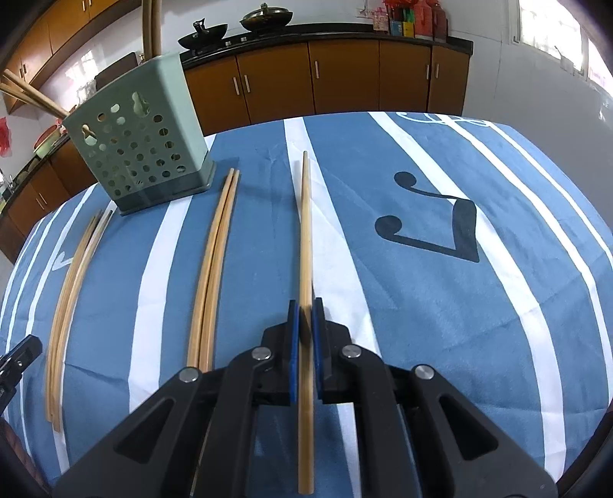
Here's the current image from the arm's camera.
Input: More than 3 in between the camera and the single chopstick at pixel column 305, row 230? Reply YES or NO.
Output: YES
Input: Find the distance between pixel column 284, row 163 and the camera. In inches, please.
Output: approximately 9 in
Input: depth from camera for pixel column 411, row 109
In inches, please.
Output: approximately 49 in
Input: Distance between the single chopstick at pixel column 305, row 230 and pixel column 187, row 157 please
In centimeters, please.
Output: approximately 13 cm
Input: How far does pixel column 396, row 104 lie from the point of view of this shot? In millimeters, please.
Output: approximately 1200 mm
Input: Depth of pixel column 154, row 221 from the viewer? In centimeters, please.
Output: approximately 20 cm
